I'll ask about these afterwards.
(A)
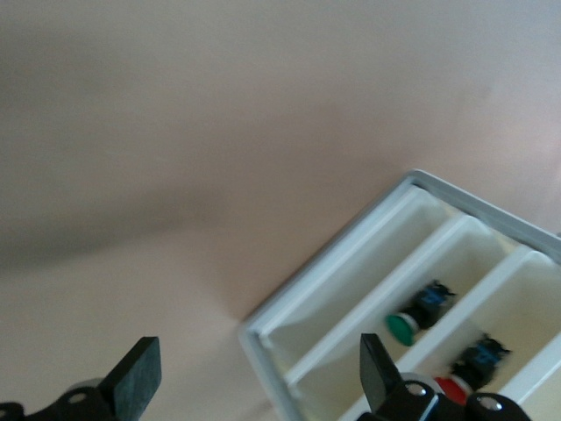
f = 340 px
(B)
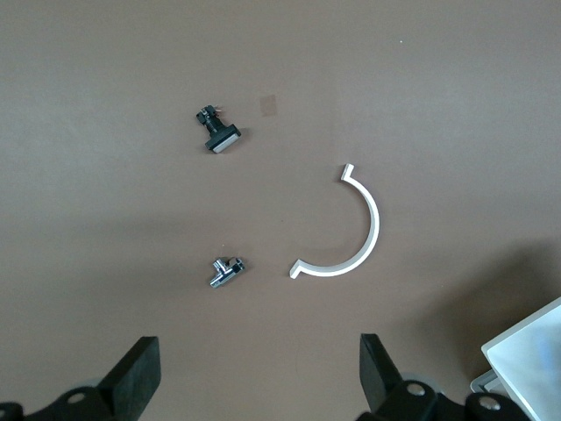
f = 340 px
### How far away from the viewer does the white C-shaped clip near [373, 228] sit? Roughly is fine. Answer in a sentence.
The depth is 52 cm.

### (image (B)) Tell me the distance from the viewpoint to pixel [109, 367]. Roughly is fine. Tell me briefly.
Approximately 57 cm.

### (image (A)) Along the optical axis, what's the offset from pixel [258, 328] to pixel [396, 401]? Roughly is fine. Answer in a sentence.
Depth difference is -29 cm.

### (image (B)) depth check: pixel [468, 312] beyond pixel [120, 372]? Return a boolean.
true

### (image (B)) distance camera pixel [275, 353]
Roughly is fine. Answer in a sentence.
It's 57 cm away.

